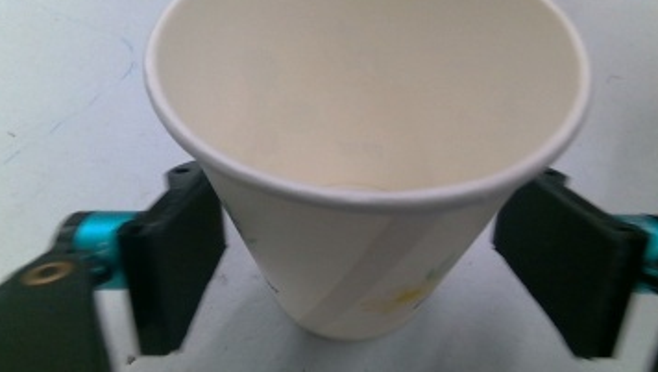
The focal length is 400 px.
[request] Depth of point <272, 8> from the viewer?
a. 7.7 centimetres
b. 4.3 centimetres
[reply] a
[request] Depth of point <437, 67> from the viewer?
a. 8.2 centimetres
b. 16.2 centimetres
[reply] a
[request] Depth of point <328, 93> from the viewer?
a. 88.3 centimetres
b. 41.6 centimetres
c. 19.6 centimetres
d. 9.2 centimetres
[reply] d
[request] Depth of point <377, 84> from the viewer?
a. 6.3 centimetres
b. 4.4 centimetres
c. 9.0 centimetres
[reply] c
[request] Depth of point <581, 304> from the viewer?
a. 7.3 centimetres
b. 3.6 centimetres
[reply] a
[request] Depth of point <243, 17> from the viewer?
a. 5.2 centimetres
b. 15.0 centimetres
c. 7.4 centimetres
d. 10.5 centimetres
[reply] c
